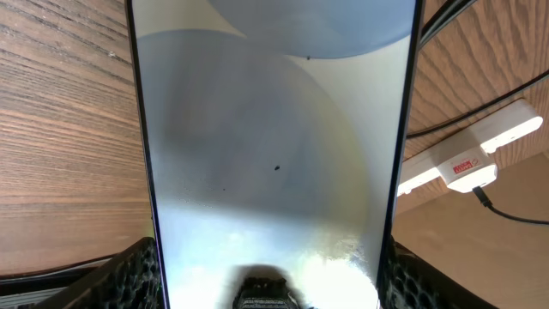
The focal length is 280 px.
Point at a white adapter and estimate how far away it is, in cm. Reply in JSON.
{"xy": [515, 120], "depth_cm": 28.3}
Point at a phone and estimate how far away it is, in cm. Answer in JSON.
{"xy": [273, 78], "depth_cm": 6.7}
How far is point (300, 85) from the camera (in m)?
0.067
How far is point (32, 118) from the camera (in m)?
0.130
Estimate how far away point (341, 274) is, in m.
0.086
